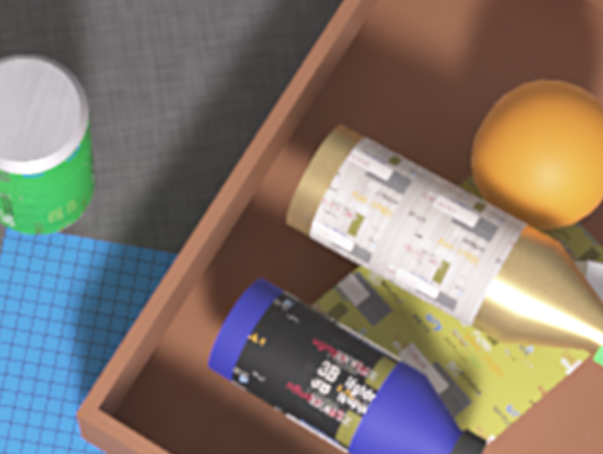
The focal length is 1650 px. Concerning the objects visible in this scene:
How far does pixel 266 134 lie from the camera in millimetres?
910

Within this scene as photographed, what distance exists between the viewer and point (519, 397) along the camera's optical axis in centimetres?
92.6

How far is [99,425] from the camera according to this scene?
856mm

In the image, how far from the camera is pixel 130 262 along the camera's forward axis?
0.960 metres

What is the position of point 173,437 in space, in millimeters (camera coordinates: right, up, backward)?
(-72, -118, -930)

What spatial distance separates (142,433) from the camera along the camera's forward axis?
92.9cm

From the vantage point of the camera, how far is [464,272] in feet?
2.820

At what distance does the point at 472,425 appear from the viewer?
92.0cm

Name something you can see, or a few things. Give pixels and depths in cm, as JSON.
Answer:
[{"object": "can", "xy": [30, 142], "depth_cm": 84.7}, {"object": "bottle", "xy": [340, 386], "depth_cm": 86.0}]

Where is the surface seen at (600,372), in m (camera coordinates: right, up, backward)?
(0.172, -0.083, -0.962)

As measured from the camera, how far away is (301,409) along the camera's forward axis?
0.870 metres
